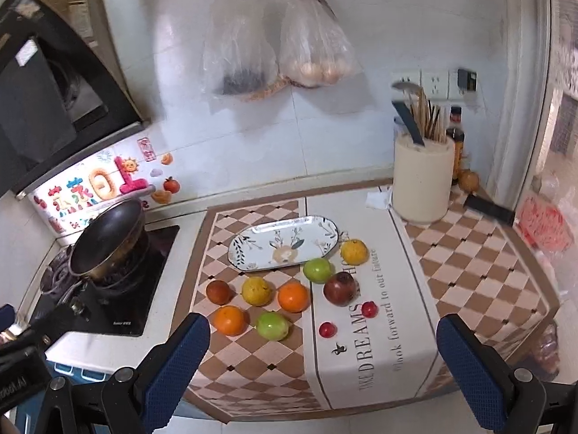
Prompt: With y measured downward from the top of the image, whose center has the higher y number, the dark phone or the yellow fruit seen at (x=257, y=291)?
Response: the yellow fruit

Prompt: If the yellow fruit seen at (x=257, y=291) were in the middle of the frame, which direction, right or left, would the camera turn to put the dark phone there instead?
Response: right

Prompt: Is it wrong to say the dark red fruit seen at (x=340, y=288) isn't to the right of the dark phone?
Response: no

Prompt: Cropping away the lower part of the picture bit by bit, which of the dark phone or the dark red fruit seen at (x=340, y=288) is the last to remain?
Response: the dark phone

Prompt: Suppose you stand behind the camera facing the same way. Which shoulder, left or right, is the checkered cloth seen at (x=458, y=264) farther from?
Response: left

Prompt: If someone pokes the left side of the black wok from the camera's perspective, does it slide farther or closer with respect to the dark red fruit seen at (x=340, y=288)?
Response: closer

